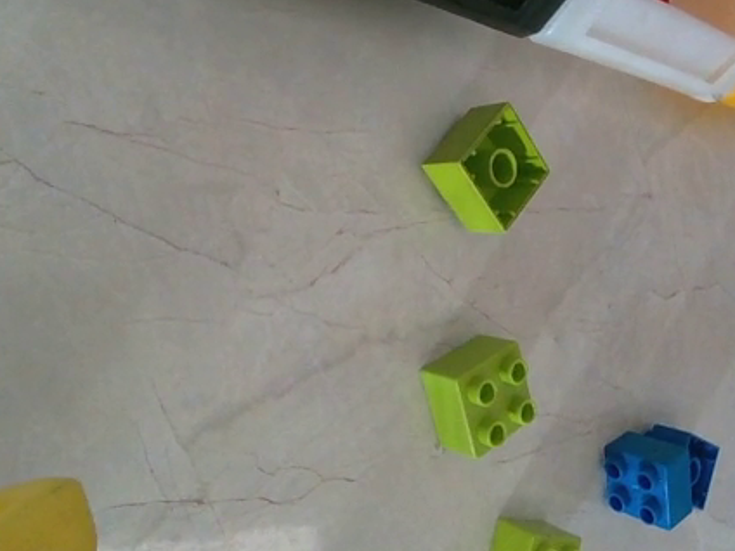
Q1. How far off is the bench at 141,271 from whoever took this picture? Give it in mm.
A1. 185 mm

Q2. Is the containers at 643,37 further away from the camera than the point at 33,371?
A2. yes

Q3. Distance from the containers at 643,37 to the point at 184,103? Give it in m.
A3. 0.163 m

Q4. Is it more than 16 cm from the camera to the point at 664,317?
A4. yes

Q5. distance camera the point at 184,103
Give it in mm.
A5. 187 mm

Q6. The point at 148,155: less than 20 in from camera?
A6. yes

